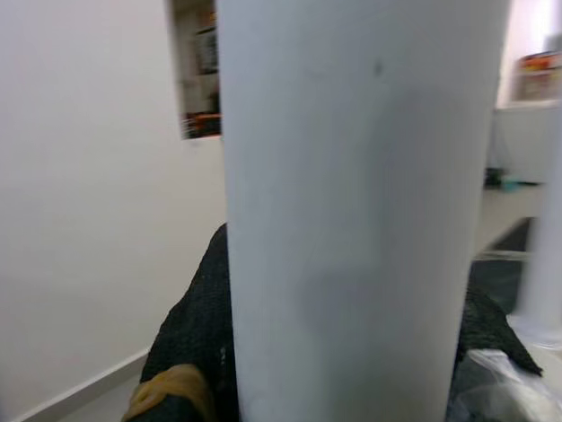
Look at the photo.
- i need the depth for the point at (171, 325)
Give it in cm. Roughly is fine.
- roughly 7 centimetres
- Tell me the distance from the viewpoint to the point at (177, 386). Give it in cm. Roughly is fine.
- roughly 6 centimetres
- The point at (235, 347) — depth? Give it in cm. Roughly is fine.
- roughly 6 centimetres
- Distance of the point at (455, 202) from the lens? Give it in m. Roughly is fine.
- roughly 0.05 metres
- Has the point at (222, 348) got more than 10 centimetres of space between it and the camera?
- no
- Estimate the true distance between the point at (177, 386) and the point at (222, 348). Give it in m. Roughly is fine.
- roughly 0.01 metres
